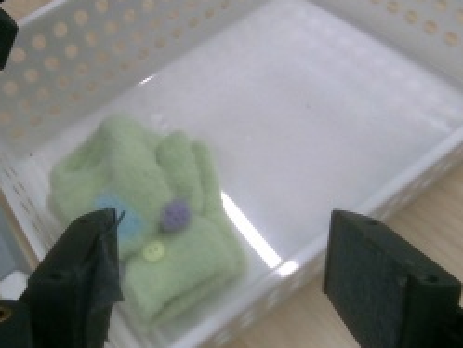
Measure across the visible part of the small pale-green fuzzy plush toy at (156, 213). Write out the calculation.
True span ≈ 10.9 cm
Endpoints: (95, 134), (215, 291)
Span in the image = √((215 - 95)² + (291 - 134)²) = 198 px
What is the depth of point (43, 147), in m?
0.296
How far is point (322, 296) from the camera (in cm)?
21.2
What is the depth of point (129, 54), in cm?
29.1
